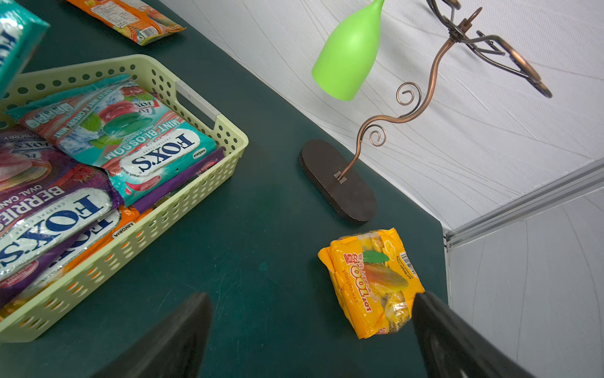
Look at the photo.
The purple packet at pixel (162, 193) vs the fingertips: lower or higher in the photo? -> In the photo, the purple packet at pixel (162, 193) appears higher than the fingertips.
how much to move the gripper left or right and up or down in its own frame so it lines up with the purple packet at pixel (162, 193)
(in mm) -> In the end effector's frame, pointing the fingers straight at the purple packet at pixel (162, 193) calls for a shift of 198 mm to the left and 49 mm down.
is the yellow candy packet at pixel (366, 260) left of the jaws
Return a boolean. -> false
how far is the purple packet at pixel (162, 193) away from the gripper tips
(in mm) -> It measures 274 mm.
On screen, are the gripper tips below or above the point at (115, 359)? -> In the picture, the gripper tips are above the point at (115, 359).
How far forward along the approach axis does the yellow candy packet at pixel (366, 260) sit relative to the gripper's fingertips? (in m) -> Close to 0.208 m.
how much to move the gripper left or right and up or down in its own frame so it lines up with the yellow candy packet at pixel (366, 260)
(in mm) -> The gripper should go 95 mm to the right and 183 mm down.
